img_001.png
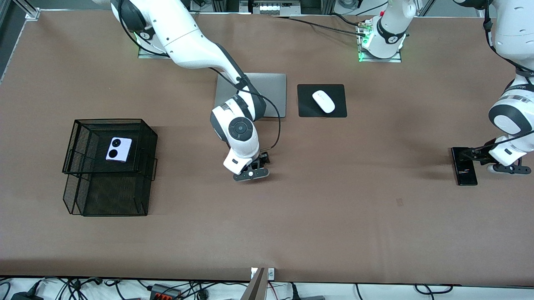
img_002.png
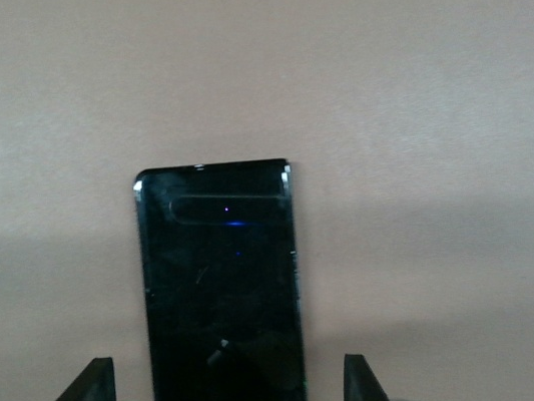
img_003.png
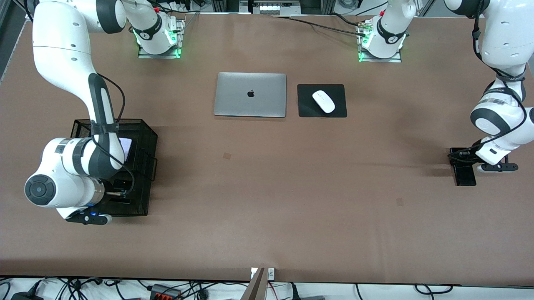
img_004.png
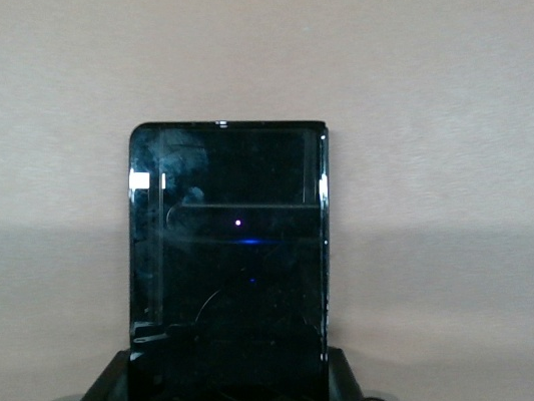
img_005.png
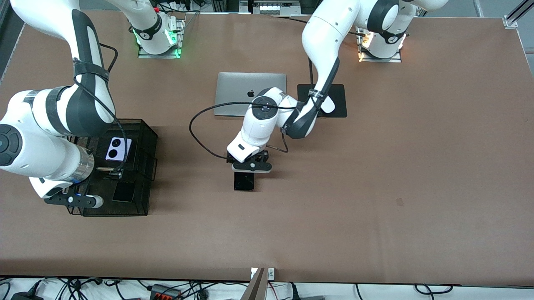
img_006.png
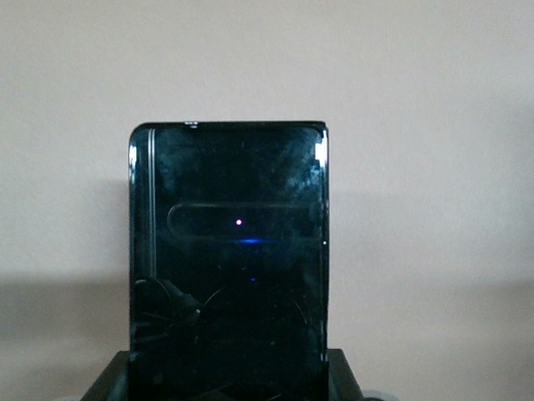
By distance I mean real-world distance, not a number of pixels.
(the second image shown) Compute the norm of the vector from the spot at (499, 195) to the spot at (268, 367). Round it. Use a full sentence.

The vector from the spot at (499, 195) to the spot at (268, 367) has a length of 14 cm.

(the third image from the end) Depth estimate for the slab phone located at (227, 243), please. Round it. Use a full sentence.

The slab phone located at (227, 243) sits 14 cm from the camera.

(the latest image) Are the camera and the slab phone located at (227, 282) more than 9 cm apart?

Yep

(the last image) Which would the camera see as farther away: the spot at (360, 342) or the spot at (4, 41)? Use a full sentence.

Of the spot at (360, 342) and the spot at (4, 41), the camera is farther from the spot at (360, 342).

